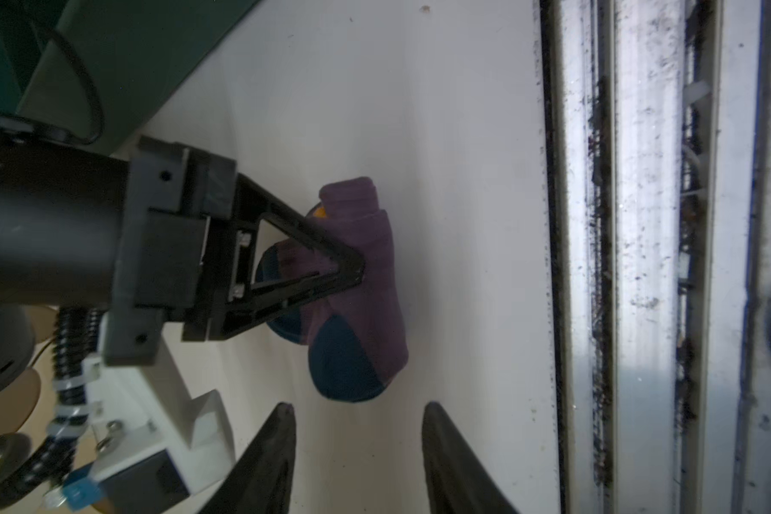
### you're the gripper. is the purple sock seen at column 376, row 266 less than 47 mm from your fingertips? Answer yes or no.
No

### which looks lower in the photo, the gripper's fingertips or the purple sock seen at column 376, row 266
The gripper's fingertips

